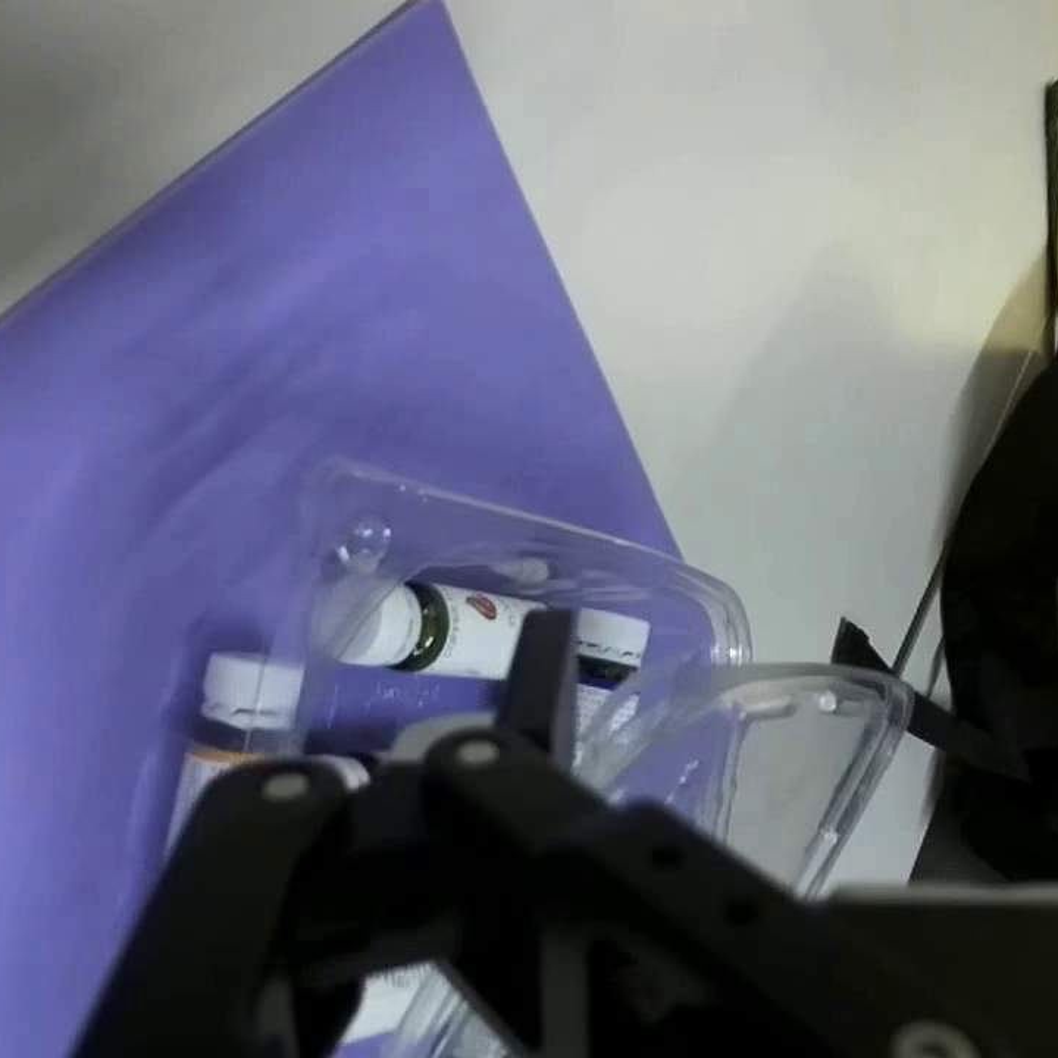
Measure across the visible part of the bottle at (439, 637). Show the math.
True span ~ 2.3 cm
Opposite edges: (435, 673), (446, 586)
Apparent span = sqrt((446 - 435)**2 + (673 - 586)**2) = 88 px
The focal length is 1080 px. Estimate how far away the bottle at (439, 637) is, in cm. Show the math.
Distance from the camera = focal length * true span / apparent span = 1080 * 2.3 / 88 = 28.2 cm
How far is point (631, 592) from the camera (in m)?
0.388
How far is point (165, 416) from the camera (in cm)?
23.4
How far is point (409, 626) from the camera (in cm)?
26.4
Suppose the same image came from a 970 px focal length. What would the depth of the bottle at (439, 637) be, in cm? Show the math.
Distance from the camera = focal length * true span / apparent span = 970 * 2.3 / 88 = 25.4 cm
